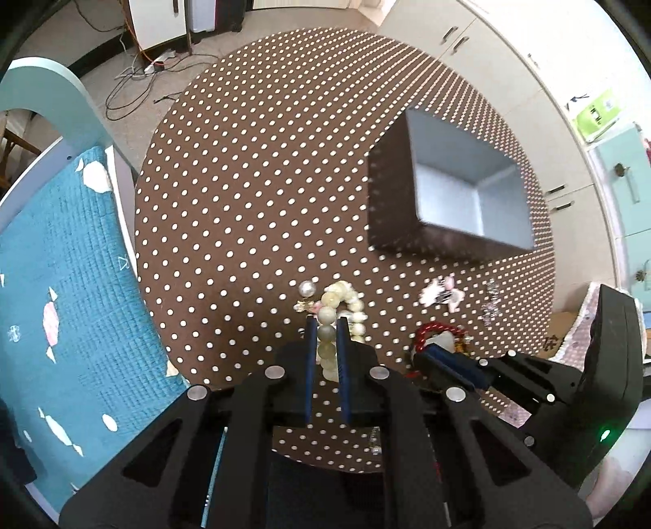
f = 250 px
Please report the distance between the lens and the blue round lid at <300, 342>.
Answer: I don't see the blue round lid anywhere in the frame.
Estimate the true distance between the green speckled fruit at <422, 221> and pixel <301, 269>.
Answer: I can't find the green speckled fruit in this picture.
